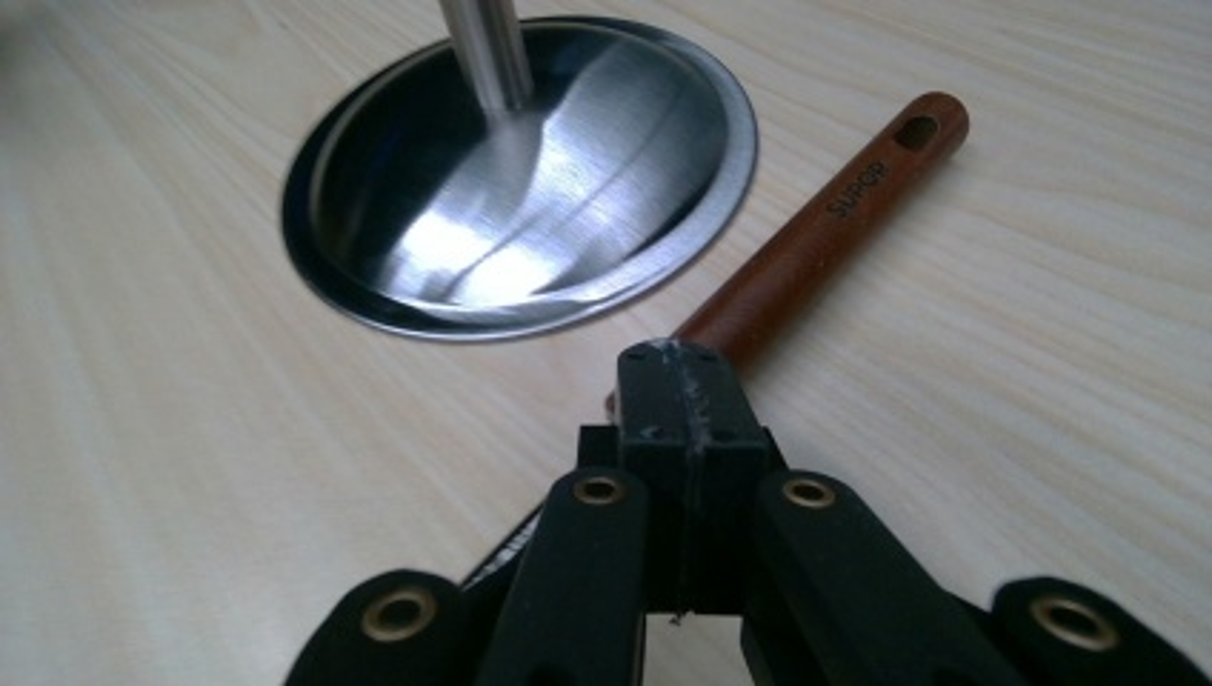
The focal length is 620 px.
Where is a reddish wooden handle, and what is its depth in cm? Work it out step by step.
Location: (827, 215)
Edge pixels: (806, 207), (850, 252)
Size in pixels = √((850 - 806)² + (252 - 207)²) = 63 px
True size ≈ 1.5 cm
Depth = focal length × true size / size in pixels = 620 × 1.5 / 63 = 14.8 cm
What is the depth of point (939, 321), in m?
0.144
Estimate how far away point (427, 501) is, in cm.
13.4
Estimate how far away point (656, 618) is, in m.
0.105
